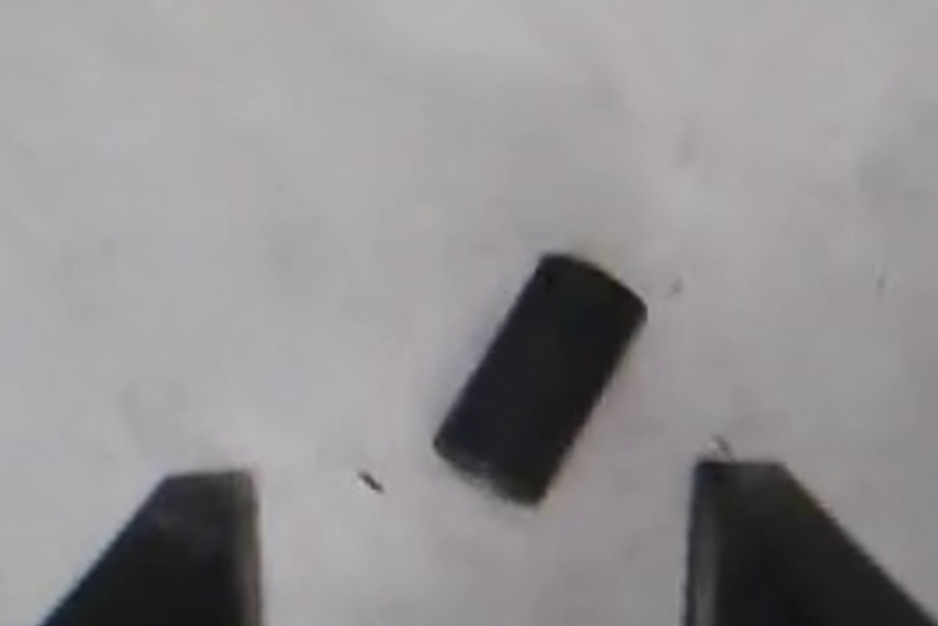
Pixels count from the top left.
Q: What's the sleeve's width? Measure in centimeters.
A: About 1.6 cm across.
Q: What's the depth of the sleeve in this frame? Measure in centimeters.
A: 23.3 cm.
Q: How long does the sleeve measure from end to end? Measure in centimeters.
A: Roughly 3.3 cm at its longest.
